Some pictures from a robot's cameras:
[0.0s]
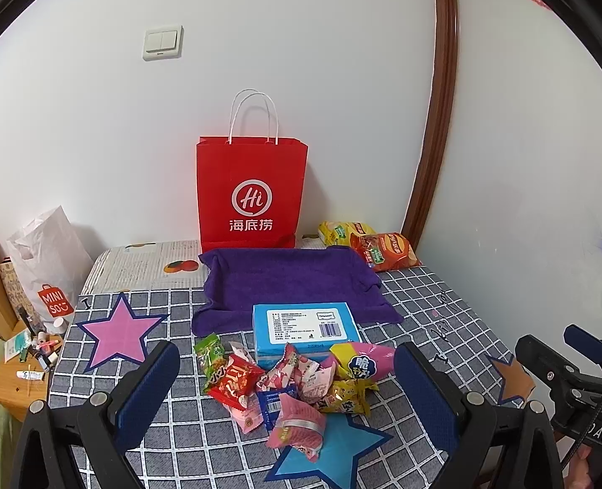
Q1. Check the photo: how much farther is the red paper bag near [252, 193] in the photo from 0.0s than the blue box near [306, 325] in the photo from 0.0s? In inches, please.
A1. 6.0in

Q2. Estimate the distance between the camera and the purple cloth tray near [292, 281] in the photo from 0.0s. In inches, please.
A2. 21.4in

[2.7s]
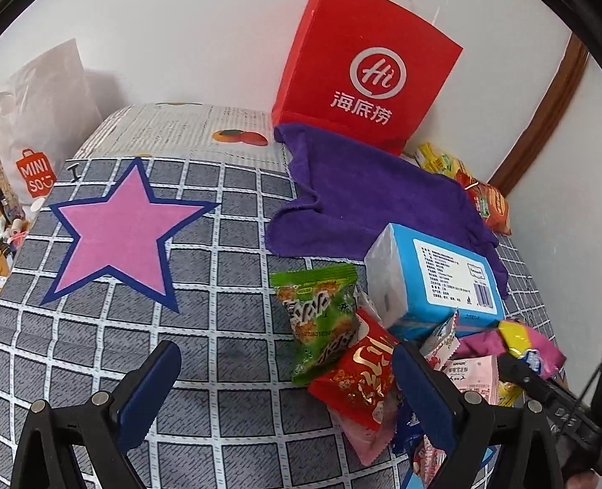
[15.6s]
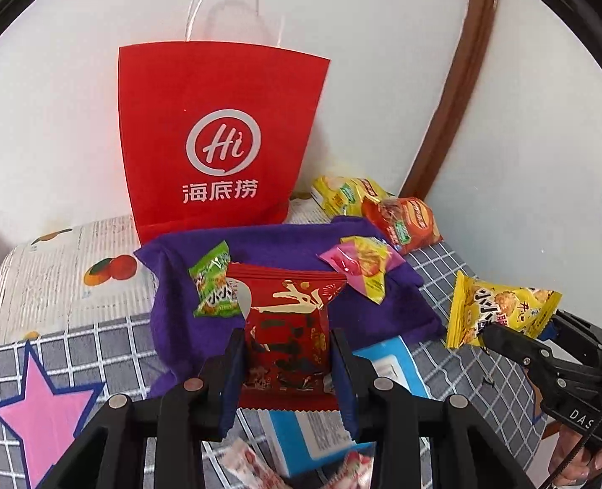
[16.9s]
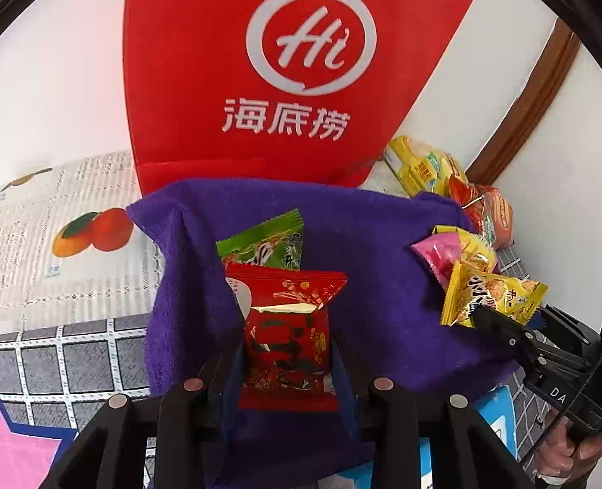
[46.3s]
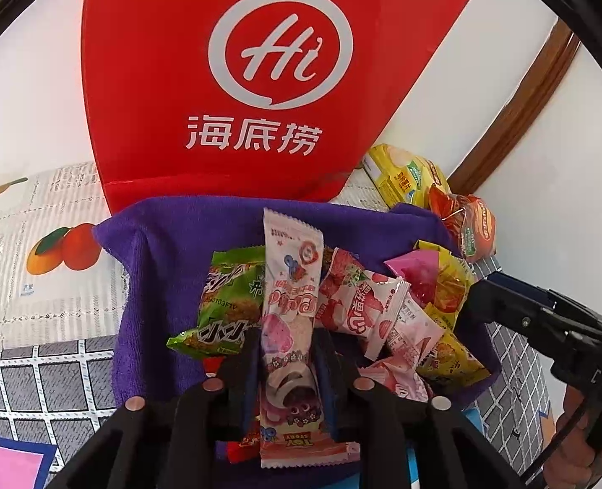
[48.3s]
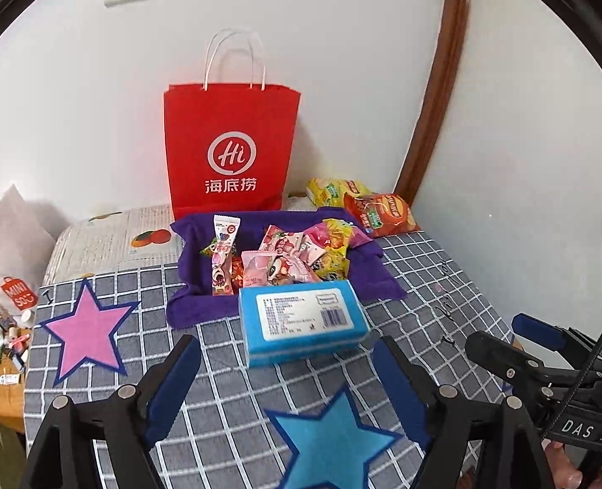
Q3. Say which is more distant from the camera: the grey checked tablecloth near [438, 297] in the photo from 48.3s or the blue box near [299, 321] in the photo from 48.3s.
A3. The grey checked tablecloth

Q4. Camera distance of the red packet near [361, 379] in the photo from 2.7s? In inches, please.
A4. 5.5in

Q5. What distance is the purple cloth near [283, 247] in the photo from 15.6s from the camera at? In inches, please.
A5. 14.5in

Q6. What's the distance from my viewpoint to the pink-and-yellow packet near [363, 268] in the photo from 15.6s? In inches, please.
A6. 13.5in

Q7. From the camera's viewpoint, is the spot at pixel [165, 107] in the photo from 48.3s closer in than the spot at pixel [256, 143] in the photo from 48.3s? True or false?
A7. True

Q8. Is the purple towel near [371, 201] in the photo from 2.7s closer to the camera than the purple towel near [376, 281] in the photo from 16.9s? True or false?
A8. False

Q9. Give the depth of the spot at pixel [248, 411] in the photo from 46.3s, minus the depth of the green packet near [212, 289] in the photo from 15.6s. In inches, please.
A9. -7.1in

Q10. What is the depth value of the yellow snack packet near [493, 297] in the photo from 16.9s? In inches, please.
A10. 6.0in

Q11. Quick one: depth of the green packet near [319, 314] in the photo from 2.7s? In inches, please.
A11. 6.1in

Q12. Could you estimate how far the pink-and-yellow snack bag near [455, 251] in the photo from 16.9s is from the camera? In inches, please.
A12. 8.7in

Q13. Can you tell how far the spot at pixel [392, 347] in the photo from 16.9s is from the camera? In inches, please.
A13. 7.3in

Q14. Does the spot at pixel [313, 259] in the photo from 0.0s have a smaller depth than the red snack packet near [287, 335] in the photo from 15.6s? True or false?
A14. False

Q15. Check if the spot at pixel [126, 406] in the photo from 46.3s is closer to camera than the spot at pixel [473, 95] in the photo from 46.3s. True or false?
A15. True

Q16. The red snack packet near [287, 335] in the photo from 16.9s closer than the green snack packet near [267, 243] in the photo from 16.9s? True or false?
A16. True

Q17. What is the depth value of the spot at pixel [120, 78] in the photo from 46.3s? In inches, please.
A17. 3.6in

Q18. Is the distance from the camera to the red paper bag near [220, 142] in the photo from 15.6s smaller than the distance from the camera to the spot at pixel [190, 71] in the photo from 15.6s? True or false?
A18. False

